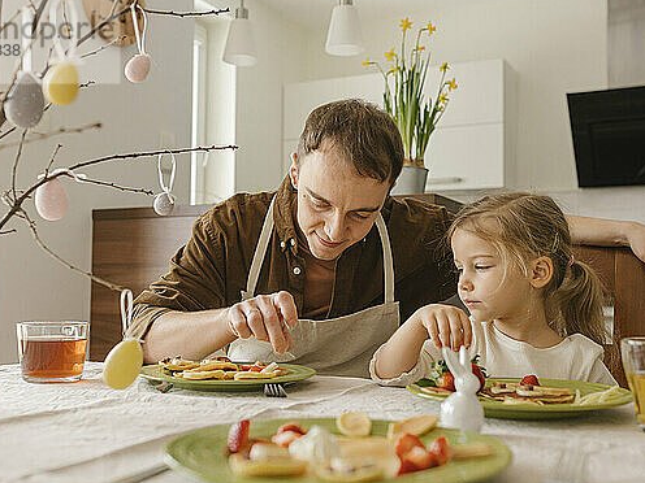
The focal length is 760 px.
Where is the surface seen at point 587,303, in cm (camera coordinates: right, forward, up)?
(49, 141, -12)

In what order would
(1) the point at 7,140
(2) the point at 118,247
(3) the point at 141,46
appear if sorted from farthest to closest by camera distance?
1. (2) the point at 118,247
2. (1) the point at 7,140
3. (3) the point at 141,46

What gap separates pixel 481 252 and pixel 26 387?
2.62 ft

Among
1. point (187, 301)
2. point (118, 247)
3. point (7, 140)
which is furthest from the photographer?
point (118, 247)

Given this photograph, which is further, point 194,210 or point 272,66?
point 272,66

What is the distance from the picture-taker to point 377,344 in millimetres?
1580

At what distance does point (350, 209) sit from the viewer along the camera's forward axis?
1377 millimetres

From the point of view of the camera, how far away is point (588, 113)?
4.14m

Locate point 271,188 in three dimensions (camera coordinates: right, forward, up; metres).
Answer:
(-0.33, 4.89, 0.34)

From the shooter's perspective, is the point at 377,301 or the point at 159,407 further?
the point at 377,301

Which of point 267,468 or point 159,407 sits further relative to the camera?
point 159,407

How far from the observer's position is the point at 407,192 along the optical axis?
218cm

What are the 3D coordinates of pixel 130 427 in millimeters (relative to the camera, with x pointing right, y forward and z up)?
(-196, 767, -190)

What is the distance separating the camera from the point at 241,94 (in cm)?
452

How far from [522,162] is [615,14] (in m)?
0.96

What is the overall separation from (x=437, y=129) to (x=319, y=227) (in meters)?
3.23

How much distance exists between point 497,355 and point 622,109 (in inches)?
124

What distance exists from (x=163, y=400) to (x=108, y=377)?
150 millimetres

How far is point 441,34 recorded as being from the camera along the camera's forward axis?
4.88m

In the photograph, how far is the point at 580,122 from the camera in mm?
4173

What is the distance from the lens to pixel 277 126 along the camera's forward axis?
16.2 feet

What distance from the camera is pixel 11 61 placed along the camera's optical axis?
2.18 metres

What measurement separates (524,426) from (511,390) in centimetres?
13
